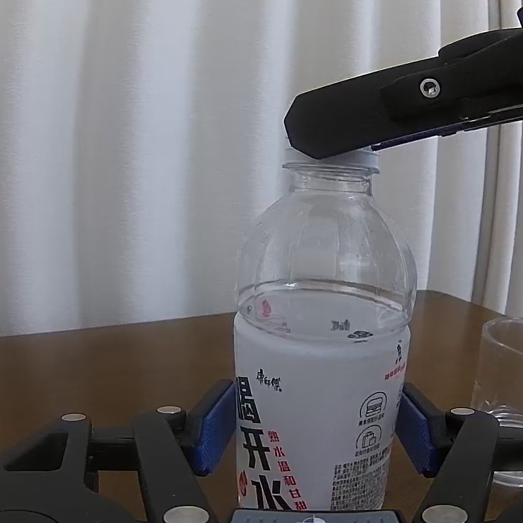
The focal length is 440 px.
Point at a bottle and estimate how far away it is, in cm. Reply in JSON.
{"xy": [326, 280], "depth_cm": 11.5}
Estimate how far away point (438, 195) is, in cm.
62.2
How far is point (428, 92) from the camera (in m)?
0.102
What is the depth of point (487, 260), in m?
0.681
